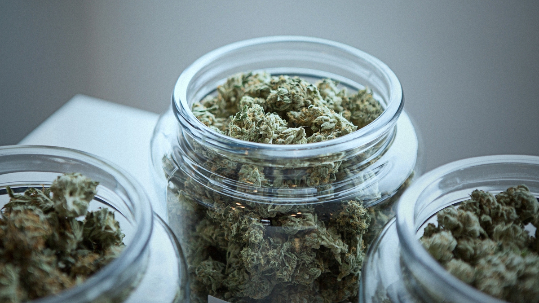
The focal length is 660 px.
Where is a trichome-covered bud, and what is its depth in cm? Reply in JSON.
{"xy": [72, 194], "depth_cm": 22.7}
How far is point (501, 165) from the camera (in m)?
0.26
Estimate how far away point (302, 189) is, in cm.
25.1
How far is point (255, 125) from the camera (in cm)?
25.9
